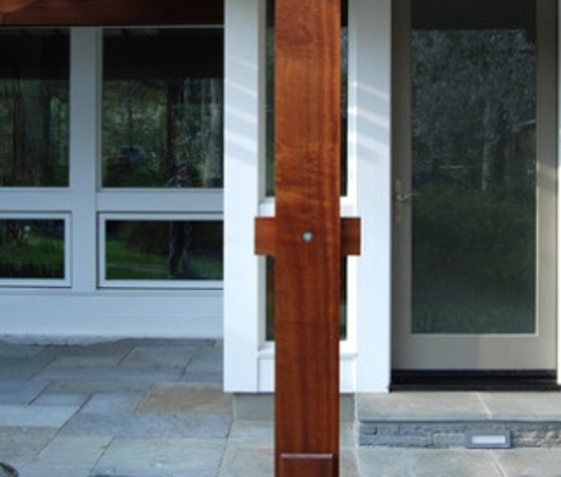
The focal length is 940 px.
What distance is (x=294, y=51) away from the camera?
10.9ft

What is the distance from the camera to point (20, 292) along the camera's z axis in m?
7.25

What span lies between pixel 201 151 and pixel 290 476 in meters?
4.06

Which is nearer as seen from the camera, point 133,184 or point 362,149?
point 362,149

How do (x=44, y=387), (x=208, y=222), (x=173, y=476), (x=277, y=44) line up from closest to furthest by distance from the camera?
(x=277, y=44) → (x=173, y=476) → (x=44, y=387) → (x=208, y=222)

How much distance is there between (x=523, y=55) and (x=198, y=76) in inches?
121

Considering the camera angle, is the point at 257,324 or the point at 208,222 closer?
the point at 257,324

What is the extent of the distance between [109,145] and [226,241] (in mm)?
2762

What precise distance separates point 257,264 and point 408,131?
3.35 feet

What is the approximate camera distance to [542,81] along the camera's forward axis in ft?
15.4

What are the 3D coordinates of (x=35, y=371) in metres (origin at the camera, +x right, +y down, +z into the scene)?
(-1.53, 0.83, 6.15)

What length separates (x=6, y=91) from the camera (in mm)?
7325

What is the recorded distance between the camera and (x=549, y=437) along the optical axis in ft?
14.3

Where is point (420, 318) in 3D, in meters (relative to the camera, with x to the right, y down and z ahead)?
(0.72, 0.41, 4.84)

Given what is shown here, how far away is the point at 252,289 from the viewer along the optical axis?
4781mm

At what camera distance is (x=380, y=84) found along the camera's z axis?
465 centimetres

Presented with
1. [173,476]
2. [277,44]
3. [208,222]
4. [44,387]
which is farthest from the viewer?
[208,222]

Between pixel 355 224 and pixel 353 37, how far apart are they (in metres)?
1.56

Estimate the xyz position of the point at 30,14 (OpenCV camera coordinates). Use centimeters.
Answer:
(-159, -143, 605)

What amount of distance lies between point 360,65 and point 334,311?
1686 mm

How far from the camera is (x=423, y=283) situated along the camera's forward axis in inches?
190

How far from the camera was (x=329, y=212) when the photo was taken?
3.37m

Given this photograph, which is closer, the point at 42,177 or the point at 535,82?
the point at 535,82
